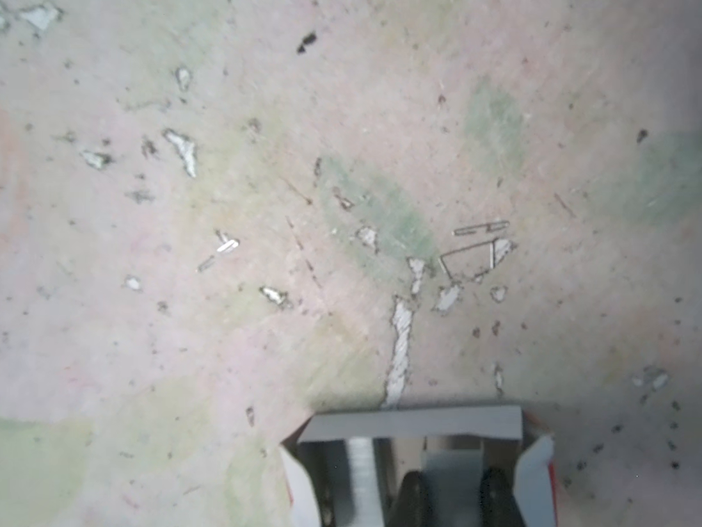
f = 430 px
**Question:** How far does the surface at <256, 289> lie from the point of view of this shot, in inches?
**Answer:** That's 4.4 in.

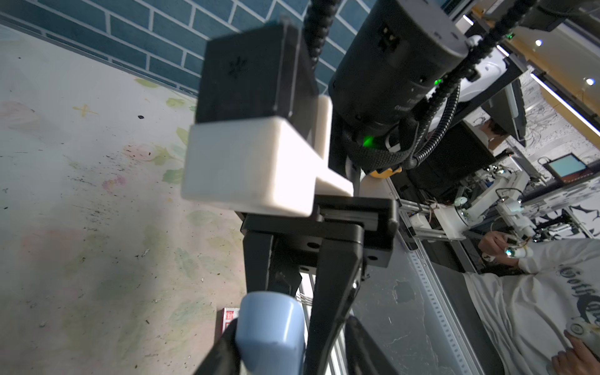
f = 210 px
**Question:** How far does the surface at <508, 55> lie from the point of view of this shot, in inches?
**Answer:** That's 11.1 in.

